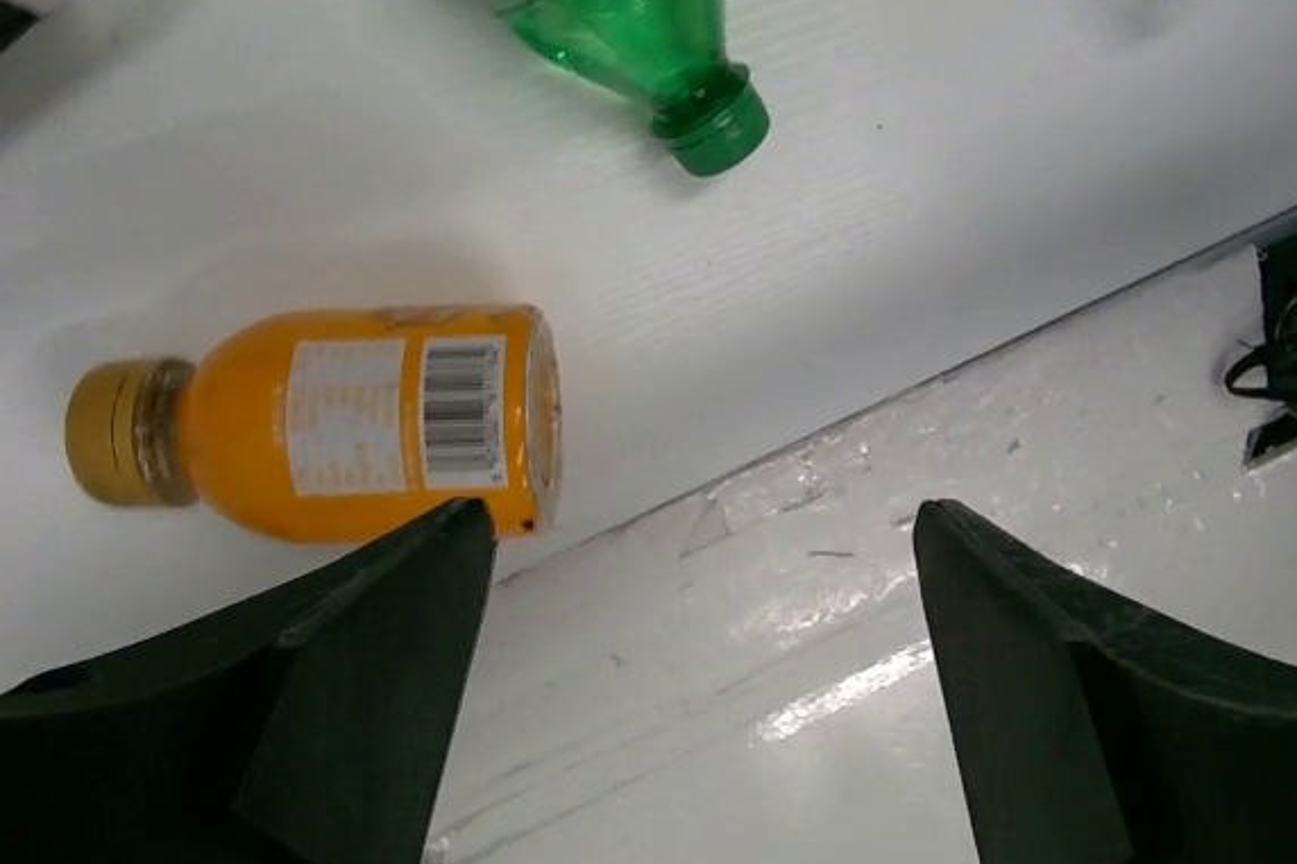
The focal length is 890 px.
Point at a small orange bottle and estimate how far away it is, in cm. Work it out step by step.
Pixel: (325, 427)
Edge pixels: (309, 311), (316, 540)
Size in the image = √((316 - 309)² + (540 - 311)²) = 229 px
Physical size ≈ 5.8 cm
Distance from the camera = focal length · physical size / size in the image = 890 · 5.8 / 229 = 22.5 cm
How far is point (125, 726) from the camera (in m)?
0.062
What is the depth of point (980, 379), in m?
0.340
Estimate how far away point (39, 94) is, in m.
0.222
